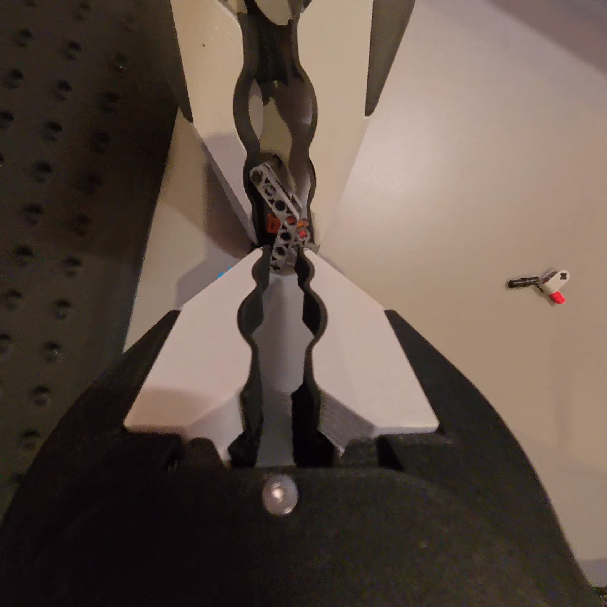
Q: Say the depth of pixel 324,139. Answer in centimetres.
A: 12.0 centimetres
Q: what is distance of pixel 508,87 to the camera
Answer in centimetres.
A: 19.1 centimetres
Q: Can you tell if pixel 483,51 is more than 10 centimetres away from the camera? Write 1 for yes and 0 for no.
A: 1
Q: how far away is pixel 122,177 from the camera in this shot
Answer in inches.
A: 5.9 inches
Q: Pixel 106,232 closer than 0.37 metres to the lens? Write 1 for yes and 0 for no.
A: 1
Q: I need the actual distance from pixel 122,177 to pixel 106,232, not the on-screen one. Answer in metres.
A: 0.030 metres
